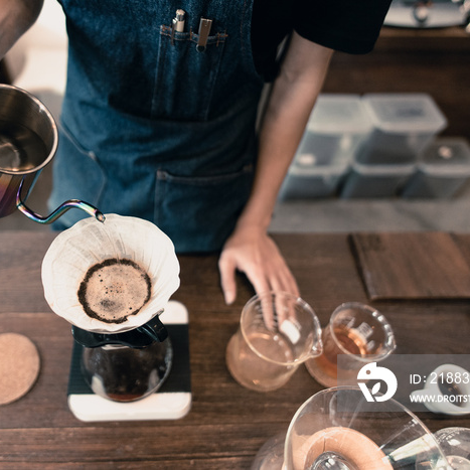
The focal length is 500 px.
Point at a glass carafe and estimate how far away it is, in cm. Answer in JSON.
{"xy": [126, 360], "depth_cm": 48.8}
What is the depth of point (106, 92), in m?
0.609
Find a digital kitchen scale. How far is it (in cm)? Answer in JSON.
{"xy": [151, 404], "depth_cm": 51.3}
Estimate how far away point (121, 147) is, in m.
0.639
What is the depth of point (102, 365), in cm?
49.2
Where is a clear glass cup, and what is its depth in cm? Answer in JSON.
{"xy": [273, 340], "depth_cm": 57.5}
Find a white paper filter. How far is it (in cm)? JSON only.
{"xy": [100, 250], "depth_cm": 46.6}
